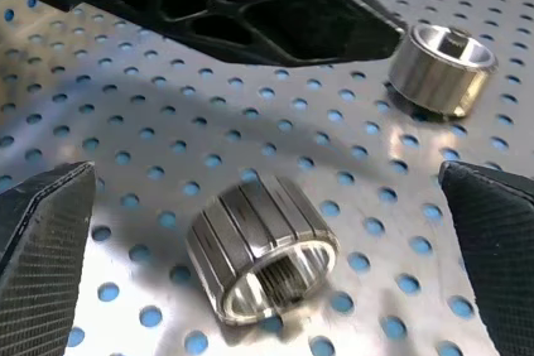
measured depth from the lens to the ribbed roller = 11.8 cm.
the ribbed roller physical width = 3.4 cm.
